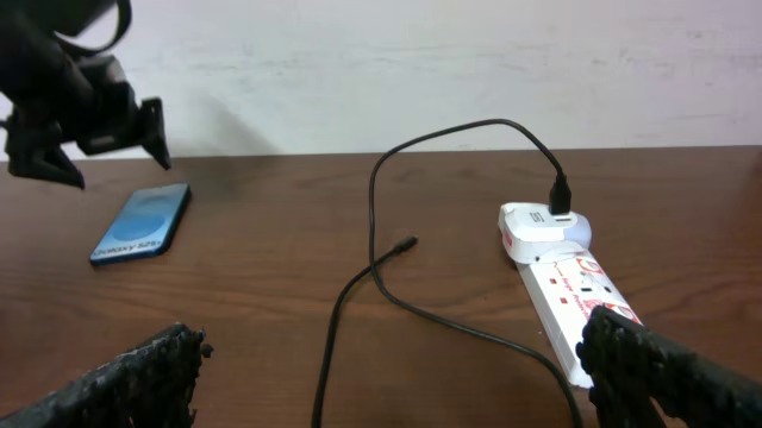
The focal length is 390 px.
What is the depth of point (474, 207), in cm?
45.9
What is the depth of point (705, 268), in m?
0.36
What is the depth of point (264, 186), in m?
0.53
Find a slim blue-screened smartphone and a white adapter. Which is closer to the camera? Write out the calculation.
Slim blue-screened smartphone: pixel (138, 235), depth ~ 41.8 cm
White adapter: pixel (545, 239), depth ~ 32.6 cm
Depths: 32.6 < 41.8
Closer to the camera: white adapter
